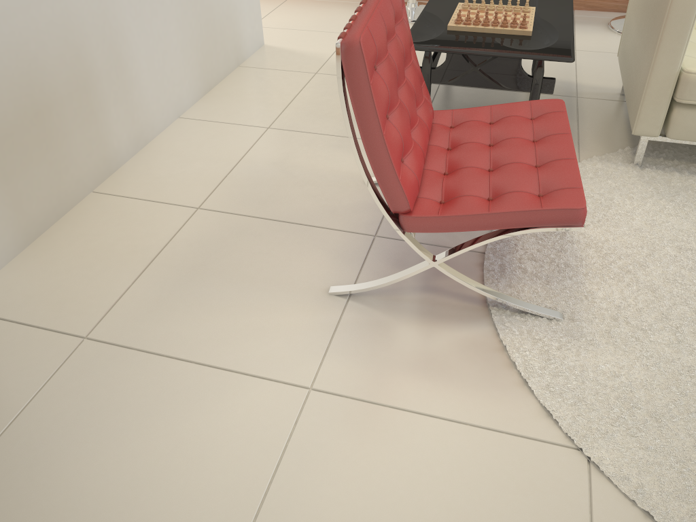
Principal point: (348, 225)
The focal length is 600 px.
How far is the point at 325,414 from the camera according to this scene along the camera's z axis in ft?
5.01

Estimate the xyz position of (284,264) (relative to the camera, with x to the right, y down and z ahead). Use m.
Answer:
(-0.21, 0.13, 2.02)

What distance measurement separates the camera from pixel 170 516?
4.33ft

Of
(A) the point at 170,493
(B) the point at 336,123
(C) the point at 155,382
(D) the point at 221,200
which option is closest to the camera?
(A) the point at 170,493

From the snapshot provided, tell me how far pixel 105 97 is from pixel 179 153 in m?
0.39

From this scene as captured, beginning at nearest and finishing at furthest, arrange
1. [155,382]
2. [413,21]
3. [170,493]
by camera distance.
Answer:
1. [170,493]
2. [155,382]
3. [413,21]

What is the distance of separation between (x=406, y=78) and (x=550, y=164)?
1.68 feet

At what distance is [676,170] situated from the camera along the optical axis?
244 centimetres

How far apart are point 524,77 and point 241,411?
1750mm

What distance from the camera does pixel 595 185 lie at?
236 centimetres

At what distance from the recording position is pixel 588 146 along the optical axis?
263cm

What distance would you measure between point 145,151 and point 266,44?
1.44m

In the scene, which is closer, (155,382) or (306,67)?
(155,382)

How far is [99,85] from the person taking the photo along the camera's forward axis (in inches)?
93.3

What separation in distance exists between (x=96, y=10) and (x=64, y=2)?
170mm

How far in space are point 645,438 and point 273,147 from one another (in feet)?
6.04

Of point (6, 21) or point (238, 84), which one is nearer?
point (6, 21)

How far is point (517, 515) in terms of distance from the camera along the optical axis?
1.30 meters

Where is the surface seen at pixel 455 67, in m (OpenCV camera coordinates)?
(0.45, -0.67, 2.54)

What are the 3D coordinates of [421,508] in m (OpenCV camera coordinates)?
(0.16, 0.62, 1.32)

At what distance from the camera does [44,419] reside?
153 cm

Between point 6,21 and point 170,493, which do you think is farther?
point 6,21

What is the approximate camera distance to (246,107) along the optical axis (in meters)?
3.04
